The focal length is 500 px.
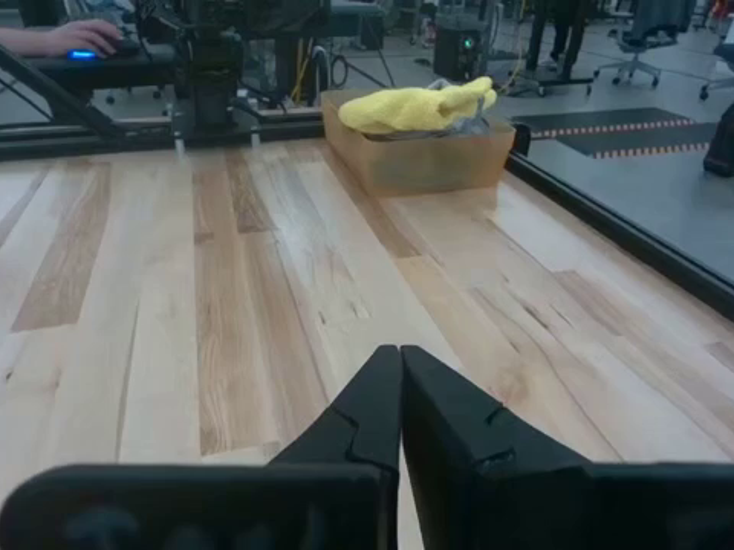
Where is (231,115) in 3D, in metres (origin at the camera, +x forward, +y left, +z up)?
(0.714, 0.197, 0.232)

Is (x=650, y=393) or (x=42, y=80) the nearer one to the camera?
(x=650, y=393)

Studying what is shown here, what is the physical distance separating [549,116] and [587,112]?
391 mm

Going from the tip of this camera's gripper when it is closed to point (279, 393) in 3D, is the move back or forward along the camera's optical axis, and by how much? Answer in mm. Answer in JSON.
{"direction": "forward", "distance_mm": 203}

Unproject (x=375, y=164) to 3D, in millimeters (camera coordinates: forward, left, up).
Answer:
(546, -9, 122)

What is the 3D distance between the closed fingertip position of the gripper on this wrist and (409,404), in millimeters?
24

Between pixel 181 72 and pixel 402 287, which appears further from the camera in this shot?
pixel 181 72

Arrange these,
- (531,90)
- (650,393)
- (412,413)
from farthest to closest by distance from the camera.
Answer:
(531,90) → (650,393) → (412,413)

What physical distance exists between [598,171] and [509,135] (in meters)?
2.821

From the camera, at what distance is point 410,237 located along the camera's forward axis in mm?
495

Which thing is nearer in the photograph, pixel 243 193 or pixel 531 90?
pixel 243 193

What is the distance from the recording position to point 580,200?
1.801ft

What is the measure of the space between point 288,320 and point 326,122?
0.427m

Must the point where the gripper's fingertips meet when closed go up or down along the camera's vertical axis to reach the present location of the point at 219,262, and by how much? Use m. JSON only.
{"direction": "up", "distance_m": 0.031}

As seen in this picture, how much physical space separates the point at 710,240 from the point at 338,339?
8.405 ft

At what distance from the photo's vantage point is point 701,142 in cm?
348.0

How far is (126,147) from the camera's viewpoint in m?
0.687

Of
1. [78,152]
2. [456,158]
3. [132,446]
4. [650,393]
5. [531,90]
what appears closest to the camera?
[132,446]

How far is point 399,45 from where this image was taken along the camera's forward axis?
4.709 m

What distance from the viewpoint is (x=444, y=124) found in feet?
1.769

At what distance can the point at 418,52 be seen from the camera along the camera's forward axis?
466.1 centimetres

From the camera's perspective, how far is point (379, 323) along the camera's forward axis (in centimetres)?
37.7

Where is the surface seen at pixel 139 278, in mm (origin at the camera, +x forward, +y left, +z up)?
(417, 195, -3)

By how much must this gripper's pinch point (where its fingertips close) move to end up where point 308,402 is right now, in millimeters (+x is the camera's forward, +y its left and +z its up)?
(198, 44, -61)

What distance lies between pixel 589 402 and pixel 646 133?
3950mm

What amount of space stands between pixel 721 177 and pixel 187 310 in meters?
3.508

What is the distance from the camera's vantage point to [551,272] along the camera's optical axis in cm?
44.6
